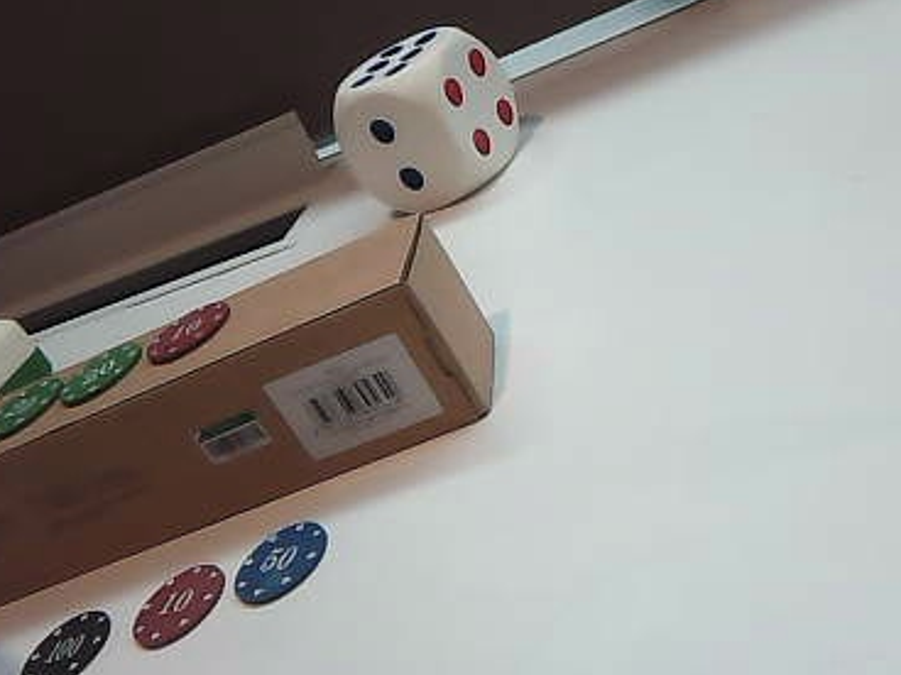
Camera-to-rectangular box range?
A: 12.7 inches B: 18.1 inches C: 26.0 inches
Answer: B
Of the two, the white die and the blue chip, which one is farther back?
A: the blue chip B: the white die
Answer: B
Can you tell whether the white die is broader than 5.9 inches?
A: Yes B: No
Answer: B
